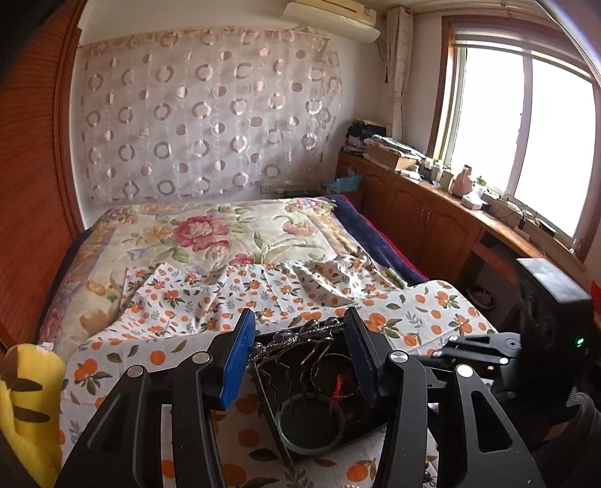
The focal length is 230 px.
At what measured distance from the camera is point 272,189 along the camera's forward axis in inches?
80.78

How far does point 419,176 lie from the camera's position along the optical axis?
1505 millimetres

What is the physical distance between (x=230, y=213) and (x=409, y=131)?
5.697ft

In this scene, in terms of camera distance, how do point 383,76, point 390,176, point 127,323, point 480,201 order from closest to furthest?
point 127,323, point 480,201, point 390,176, point 383,76

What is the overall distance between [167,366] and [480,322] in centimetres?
50.6

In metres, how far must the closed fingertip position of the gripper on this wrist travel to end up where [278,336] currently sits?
0.10

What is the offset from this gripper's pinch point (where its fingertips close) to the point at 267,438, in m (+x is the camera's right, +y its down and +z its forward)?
(-0.031, 0.142, 0.040)

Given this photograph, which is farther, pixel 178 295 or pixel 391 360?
pixel 178 295

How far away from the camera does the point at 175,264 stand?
2.527ft

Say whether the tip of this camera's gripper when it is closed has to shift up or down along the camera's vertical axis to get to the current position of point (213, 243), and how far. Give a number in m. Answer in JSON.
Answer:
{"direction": "up", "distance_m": 0.086}

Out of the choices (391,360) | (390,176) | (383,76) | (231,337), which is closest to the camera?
(391,360)

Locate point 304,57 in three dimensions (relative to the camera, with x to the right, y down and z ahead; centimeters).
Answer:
(4.0, -167.4, 142.2)

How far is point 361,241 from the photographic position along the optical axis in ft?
3.56

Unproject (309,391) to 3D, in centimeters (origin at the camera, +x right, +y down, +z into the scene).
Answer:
(1.0, 14.3, 21.2)

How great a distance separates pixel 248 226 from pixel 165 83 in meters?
1.41

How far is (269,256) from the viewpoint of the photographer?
0.88 meters

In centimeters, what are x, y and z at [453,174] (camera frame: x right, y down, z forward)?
(109.9, -58.3, 132.2)

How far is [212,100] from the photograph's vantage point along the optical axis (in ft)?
4.62

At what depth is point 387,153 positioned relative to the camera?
1.56 meters

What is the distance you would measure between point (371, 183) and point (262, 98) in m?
1.15

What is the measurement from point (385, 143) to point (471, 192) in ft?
2.50

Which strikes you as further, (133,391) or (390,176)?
(390,176)

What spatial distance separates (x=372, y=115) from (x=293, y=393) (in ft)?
8.07

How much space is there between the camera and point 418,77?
1406 millimetres

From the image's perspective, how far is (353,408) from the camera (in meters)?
0.20

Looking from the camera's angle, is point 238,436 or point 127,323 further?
point 127,323

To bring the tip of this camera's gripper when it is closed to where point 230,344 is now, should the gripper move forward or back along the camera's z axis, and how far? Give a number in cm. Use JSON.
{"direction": "back", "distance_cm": 3.9}
